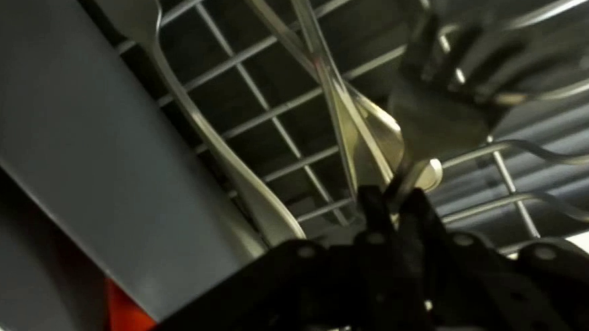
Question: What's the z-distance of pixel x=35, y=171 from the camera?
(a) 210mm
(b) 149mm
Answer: (b) 149mm

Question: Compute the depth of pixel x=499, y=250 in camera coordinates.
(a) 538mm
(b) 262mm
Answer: (b) 262mm

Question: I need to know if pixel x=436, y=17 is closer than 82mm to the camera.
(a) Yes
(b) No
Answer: (b) No

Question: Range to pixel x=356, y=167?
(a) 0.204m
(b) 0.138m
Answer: (a) 0.204m

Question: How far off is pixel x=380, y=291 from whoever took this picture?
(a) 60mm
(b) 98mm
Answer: (b) 98mm

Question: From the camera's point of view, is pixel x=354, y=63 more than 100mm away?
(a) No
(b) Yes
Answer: (b) Yes

